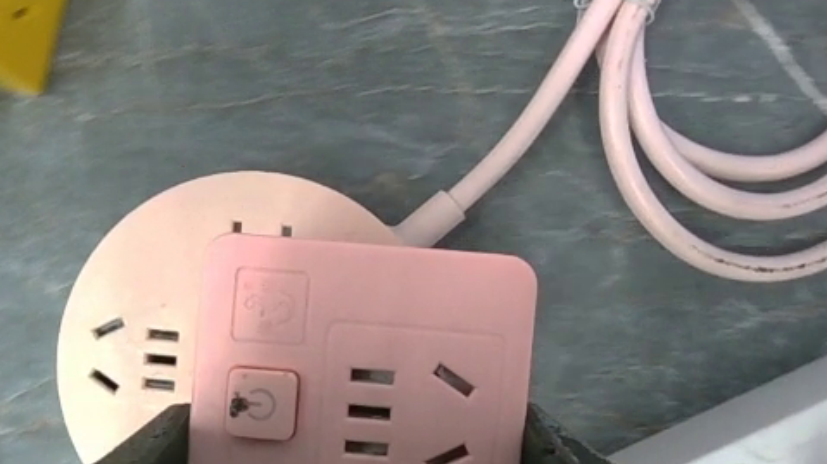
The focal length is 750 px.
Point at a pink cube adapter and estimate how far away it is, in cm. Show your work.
Pixel: (363, 337)
Edge pixels: (192, 396), (524, 423)
Size in the image = √((524 − 192)² + (423 − 396)²) = 333 px
Physical size ≈ 5.8 cm
Distance = focal length × physical size ÷ size in the image = 750 × 5.8 ÷ 333 = 13.1 cm
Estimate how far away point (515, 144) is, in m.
0.205
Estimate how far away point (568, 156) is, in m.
0.214
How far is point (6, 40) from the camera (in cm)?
19.1
